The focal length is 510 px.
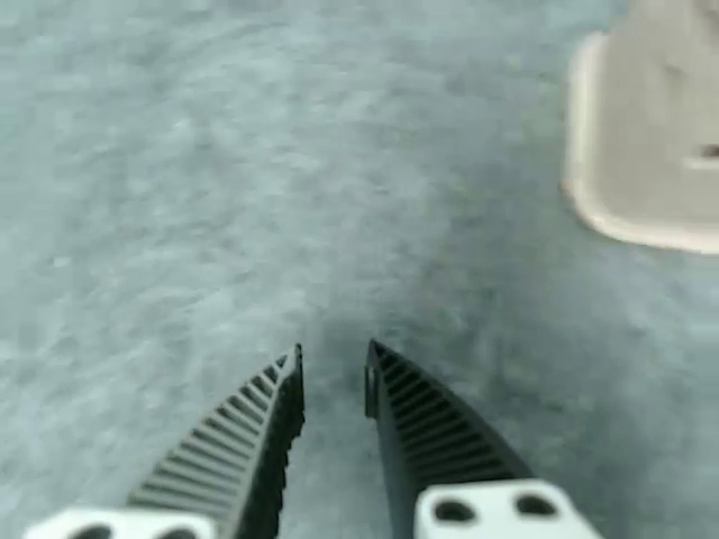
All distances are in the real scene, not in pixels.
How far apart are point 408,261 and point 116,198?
0.096m

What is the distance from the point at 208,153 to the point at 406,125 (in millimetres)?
66

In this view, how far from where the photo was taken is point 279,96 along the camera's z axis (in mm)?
169

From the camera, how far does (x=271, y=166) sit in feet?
0.540

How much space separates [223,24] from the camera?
0.172 metres

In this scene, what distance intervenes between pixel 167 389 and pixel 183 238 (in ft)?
0.153

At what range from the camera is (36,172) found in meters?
0.164

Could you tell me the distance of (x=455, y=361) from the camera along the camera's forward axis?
0.152 m

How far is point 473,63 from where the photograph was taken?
174 millimetres

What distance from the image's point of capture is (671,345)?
0.151 m

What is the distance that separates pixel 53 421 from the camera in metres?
0.149

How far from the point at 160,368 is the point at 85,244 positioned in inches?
1.85

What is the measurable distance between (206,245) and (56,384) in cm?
6.0

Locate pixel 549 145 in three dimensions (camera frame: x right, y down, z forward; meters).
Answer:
(0.064, -0.041, 0.167)

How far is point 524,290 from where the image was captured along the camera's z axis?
6.17 inches

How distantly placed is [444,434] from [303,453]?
0.208 ft

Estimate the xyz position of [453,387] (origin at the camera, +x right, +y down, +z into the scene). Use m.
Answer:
(0.029, 0.035, 0.150)

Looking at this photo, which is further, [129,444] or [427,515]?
[129,444]

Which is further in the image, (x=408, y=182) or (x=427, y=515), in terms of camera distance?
(x=408, y=182)

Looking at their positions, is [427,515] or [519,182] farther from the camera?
[519,182]

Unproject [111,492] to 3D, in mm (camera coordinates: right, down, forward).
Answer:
(-69, 63, 144)
